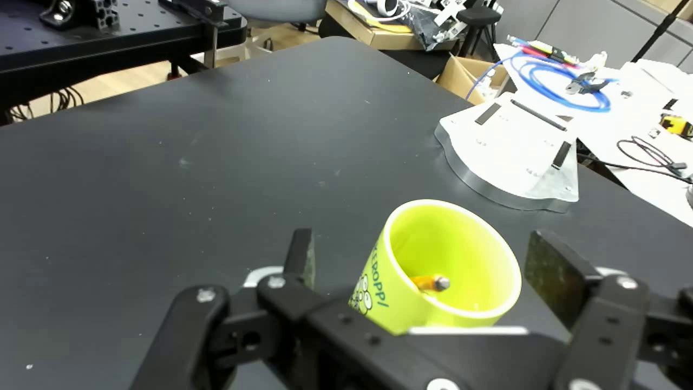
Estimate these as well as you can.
Point to the cup. It may not be in the frame, in which case answer 'missing'. <398, 298>
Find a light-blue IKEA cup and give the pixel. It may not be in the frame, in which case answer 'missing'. missing
What's the distance from my viewpoint to the point at <652, 209>? 0.530 metres
